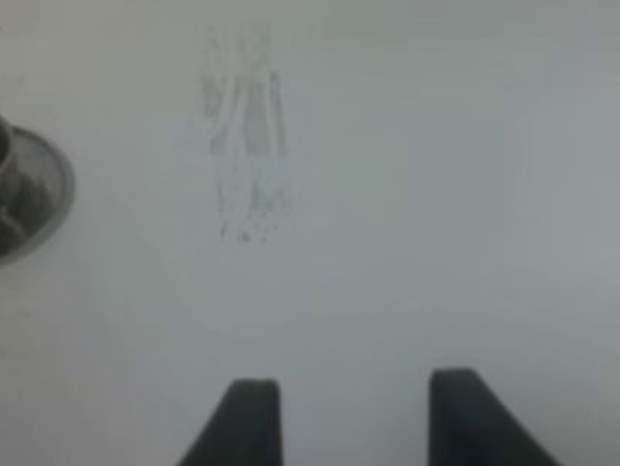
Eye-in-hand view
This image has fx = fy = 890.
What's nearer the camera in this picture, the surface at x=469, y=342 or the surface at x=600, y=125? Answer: The surface at x=469, y=342.
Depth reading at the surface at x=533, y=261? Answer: 44.8 centimeters.
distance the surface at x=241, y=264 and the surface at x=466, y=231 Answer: 11.7 centimeters.
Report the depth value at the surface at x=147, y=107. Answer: 50.9 centimeters.
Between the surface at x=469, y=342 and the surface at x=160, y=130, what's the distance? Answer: 20.8 centimeters.
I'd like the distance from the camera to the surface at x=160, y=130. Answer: 49.9 centimeters.
